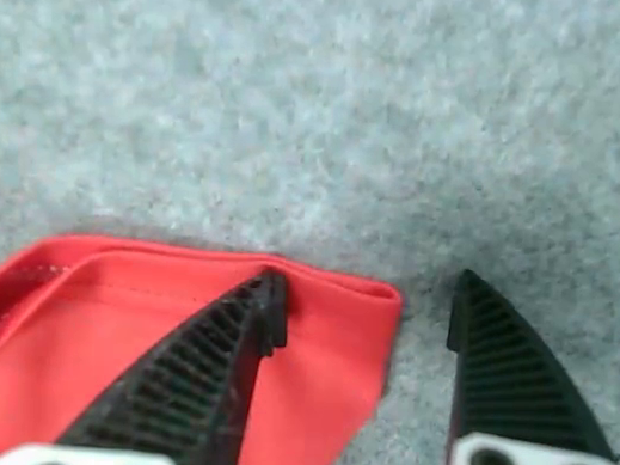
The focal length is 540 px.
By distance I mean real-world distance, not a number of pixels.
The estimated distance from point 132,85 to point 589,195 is 3.7 in.
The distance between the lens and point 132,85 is 4.0 in.
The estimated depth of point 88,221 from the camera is 4.5 in.
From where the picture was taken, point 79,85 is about 4.1 in away.
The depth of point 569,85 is 3.9 in.
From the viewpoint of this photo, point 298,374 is 5.0 in away.
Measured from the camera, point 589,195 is 4.3 in away.
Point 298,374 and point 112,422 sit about 2.0 in from each other.
